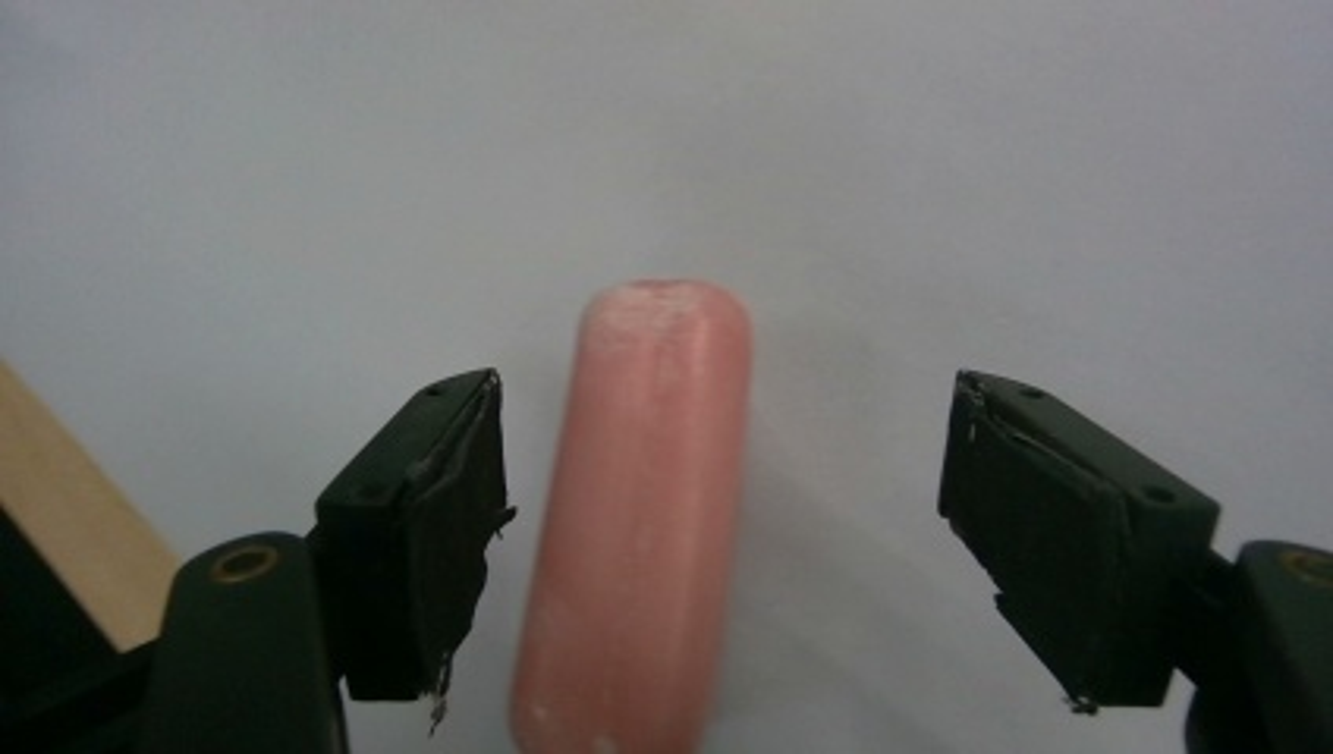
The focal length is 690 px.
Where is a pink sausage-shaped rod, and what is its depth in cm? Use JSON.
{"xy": [627, 604], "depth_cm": 9.9}
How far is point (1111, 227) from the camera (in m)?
0.166
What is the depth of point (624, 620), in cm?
9.9
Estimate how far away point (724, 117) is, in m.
0.187
